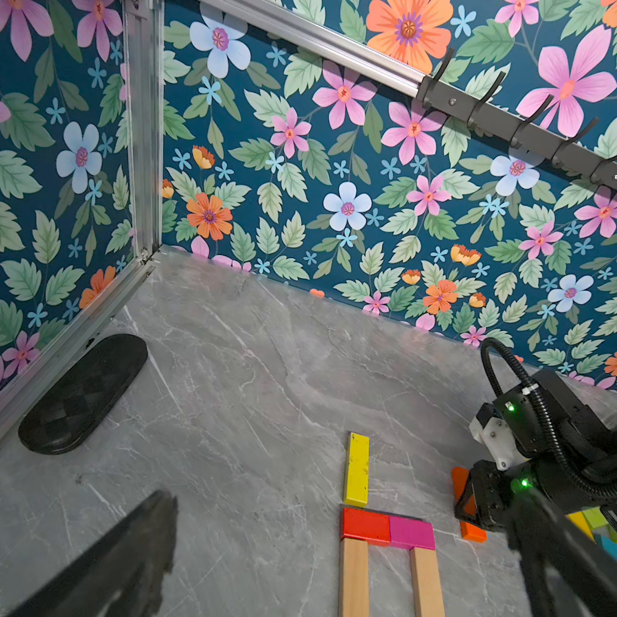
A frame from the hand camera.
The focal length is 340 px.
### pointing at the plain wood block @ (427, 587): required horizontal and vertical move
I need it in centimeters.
Right by 8.7 centimeters, down by 34.9 centimeters.

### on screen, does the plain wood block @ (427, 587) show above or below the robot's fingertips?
Below.

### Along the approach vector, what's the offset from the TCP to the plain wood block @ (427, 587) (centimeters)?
15.2 centimeters.

